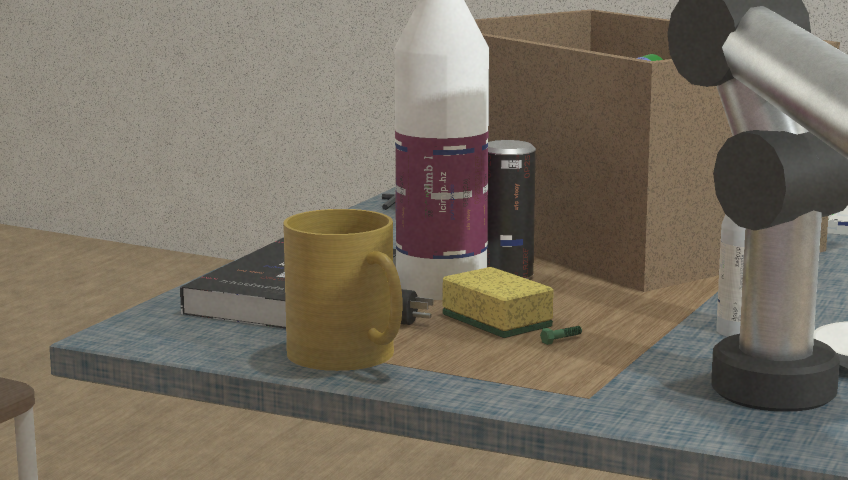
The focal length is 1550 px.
The camera's distance to the mug at pixel (340, 289) comes out to 125 cm.
From the lens, the can at pixel (511, 207) is about 149 cm away.
The image puts the bolt at pixel (558, 334) at a depth of 133 cm.
In the real scene, the surface at (462, 77) and the bolt at pixel (558, 334) are separated by 25 cm, point to point.
The sponge at pixel (498, 302) is at a depth of 134 cm.
distance from the surface at (782, 306) to the can at pixel (511, 207) is roughly 38 cm
As the crow flies, the mug at pixel (340, 289) to the surface at (765, 257) is 34 cm.
In camera coordinates, the surface at (765, 257) has a depth of 117 cm.
